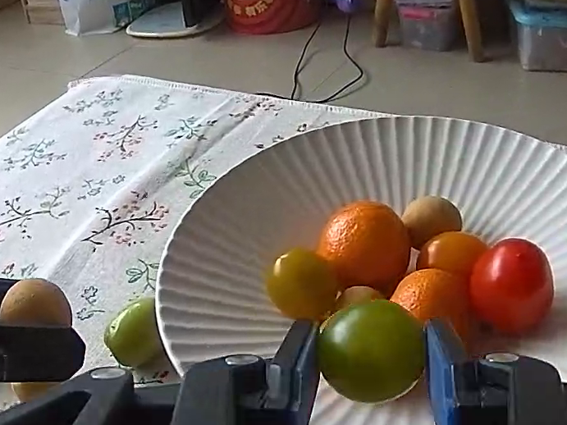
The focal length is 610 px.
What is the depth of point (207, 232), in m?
0.270
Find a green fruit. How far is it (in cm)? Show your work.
Pixel: (372, 345)
Opposite edges: (371, 300), (371, 402)
Apparent size = 402 - 300 = 102 px
Actual size ≈ 2.3 cm
Distance = focal length · actual size / apparent size = 610 · 2.3 / 102 = 13.8 cm
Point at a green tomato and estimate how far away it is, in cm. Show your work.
Pixel: (299, 279)
Opposite edges: (282, 314), (322, 258)
Apparent size = √((322 - 282)² + (314 - 258)²) = 69 px
Actual size ≈ 2.8 cm
Distance = focal length · actual size / apparent size = 610 · 2.8 / 69 = 24.8 cm
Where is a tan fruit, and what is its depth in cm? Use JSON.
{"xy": [432, 216], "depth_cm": 27.8}
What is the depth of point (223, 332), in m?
0.230
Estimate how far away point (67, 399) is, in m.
0.078
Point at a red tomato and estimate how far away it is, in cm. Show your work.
Pixel: (514, 276)
Opposite edges: (511, 239), (511, 333)
Apparent size = 333 - 239 = 94 px
Actual size ≈ 3.7 cm
Distance = focal length · actual size / apparent size = 610 · 3.7 / 94 = 24.0 cm
